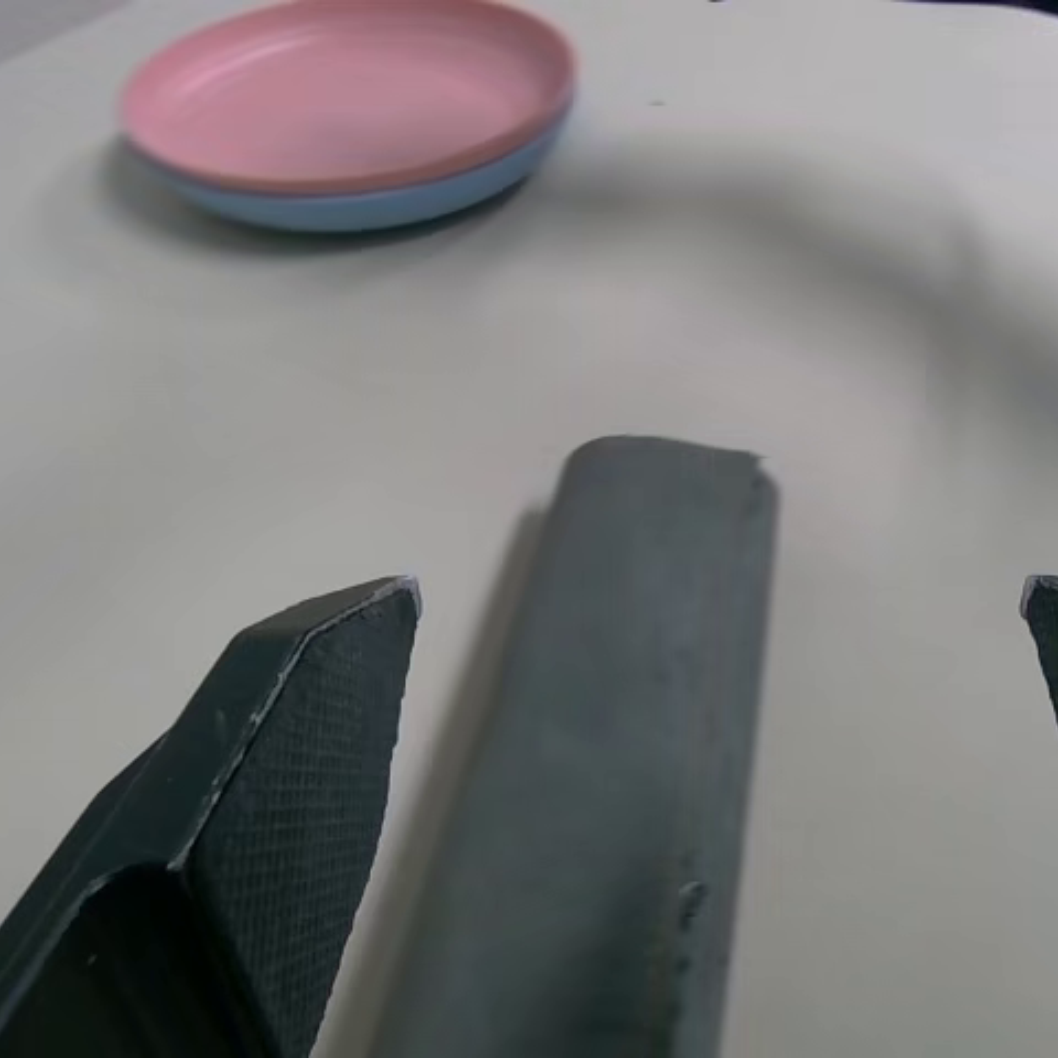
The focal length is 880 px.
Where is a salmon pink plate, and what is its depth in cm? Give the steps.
Position in the image: (314, 98)
Opposite edges: (124, 96), (571, 96)
Size in pixels = 571 - 124 = 447 px
Physical size ~ 18.4 cm
Distance from the camera = focal length * physical size / size in pixels = 880 * 18.4 / 447 = 36.2 cm
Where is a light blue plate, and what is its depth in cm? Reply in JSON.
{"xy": [415, 203], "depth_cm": 32.0}
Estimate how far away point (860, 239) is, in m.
0.337
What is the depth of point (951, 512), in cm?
24.8
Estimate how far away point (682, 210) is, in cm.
34.8
